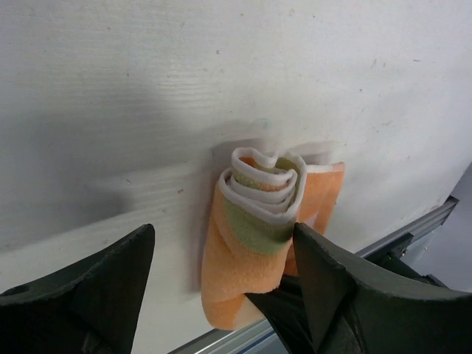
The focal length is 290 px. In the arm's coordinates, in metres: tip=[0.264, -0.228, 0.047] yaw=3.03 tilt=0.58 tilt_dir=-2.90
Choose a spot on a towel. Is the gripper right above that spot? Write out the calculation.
Towel: at (264, 193)
Going straight down, the gripper lands at: (192, 186)
Offset right in the picture: about 0.024 m
Offset up in the picture: about 0.013 m (as if seen from straight overhead; perspective puts the point's pixel below the landing spot)
Picture right, in the arm's axes = (cos(yaw), sin(yaw)) = (cos(3.03), sin(3.03)) = (-0.994, 0.111)
Picture up, in the arm's axes = (-sin(yaw), cos(yaw)) = (-0.111, -0.994)
Move = offset right * picture right + offset up * picture up = 0.024 * (-0.994, 0.111) + 0.013 * (-0.111, -0.994) = (-0.025, -0.010) m
Goal = tip + move = (0.264, -0.228) + (-0.025, -0.010) = (0.239, -0.238) m
Length of the move = sqrt((-0.025)^2 + (-0.010)^2) = 0.027 m
Lined up (within 0.02 m)? 0.027 >= 0.02, so no
